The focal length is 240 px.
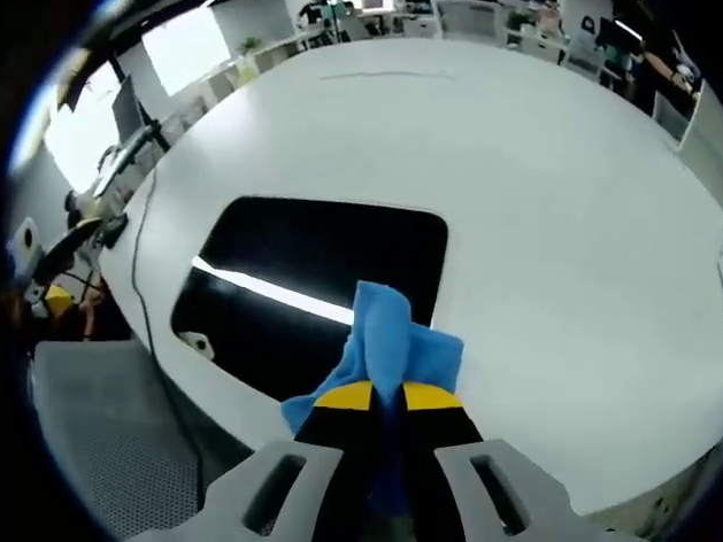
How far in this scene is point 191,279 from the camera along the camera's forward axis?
0.20m

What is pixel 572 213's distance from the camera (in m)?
0.15

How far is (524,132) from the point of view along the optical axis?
0.22m

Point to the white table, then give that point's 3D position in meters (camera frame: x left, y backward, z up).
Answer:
[513,165], at (-0.148, -0.190, 0.106)

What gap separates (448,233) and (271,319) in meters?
0.14

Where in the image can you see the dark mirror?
(307, 269)

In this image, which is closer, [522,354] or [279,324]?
[522,354]

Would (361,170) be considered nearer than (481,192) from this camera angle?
No

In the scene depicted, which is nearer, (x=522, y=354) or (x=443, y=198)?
(x=522, y=354)

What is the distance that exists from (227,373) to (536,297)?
22.8 cm

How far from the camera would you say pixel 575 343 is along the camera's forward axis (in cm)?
11.1

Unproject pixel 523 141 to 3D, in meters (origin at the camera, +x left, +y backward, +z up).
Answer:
(-0.186, -0.207, 0.153)

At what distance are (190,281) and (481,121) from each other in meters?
0.38

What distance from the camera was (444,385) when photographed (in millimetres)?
101

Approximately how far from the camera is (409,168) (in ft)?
0.68

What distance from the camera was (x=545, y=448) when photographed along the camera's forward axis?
0.09m

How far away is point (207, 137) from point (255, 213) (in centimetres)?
39.8

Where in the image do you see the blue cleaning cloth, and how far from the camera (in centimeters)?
(392, 345), 10.6 centimeters

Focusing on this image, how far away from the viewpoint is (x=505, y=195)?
0.573 feet

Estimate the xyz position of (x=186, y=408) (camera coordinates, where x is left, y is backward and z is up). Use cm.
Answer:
(15.3, -14.3, -11.6)
